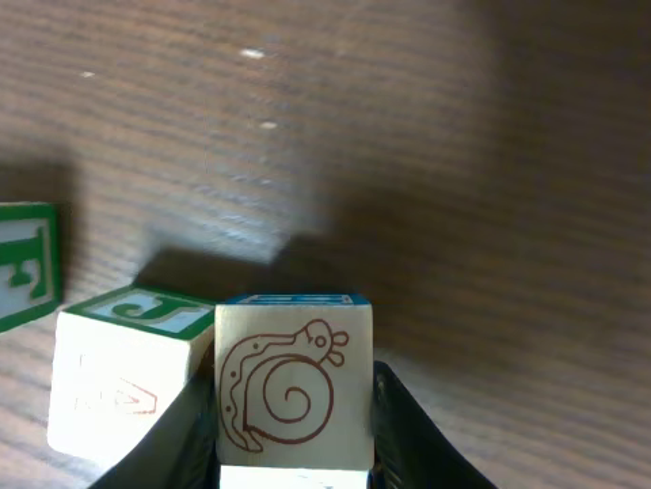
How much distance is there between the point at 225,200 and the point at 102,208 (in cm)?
3.4

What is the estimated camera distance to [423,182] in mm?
107

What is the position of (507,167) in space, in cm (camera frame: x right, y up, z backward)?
(4.2, 1.8, -10.5)

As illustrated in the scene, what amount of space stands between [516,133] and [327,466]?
0.082 meters

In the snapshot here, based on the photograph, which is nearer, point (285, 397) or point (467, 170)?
point (285, 397)

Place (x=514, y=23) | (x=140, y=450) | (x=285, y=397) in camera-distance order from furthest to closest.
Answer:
(x=514, y=23) → (x=285, y=397) → (x=140, y=450)

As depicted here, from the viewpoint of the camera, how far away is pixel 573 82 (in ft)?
0.337

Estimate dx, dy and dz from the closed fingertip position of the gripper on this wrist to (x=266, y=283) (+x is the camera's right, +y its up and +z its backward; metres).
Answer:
(-0.006, 0.025, -0.017)

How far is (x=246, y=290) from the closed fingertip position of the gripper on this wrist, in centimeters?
3.1

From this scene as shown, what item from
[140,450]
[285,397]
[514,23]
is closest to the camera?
[140,450]

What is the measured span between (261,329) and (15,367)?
8.9 cm

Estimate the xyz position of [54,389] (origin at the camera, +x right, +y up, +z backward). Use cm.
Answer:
(-5.6, -3.0, -8.5)

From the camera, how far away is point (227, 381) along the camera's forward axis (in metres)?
0.080

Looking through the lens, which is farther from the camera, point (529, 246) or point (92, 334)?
point (529, 246)

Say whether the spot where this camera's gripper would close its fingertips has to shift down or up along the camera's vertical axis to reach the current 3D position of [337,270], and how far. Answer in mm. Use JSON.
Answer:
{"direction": "up", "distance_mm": 28}

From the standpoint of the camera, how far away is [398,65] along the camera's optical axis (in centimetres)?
10.4

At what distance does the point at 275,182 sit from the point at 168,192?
2.8 cm

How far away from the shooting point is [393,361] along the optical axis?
11.2 centimetres

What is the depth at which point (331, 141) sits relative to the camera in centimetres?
10.7

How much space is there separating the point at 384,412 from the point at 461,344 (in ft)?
0.134

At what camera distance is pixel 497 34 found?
0.103 m

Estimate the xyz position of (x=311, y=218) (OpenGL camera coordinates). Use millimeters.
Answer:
(-4, 7, -109)

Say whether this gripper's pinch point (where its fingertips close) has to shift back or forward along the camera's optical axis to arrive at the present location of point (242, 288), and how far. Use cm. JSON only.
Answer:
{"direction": "forward", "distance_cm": 1.8}

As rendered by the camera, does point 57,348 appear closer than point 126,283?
Yes

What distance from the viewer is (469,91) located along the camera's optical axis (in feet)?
0.342

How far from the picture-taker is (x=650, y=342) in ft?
0.353

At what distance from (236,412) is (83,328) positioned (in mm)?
36
